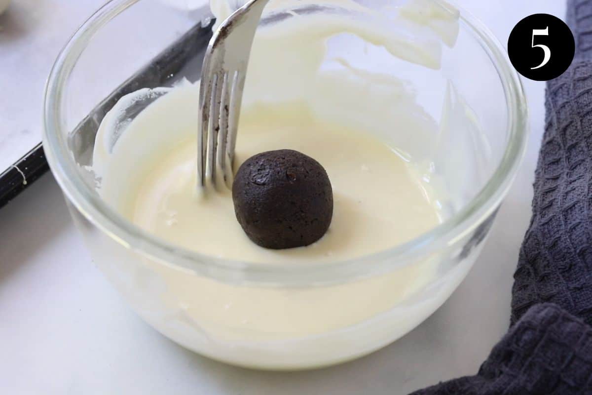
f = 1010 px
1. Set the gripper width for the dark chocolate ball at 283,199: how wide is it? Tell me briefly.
About 3.2 cm.
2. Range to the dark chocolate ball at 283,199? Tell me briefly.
Maybe 31.5 cm.
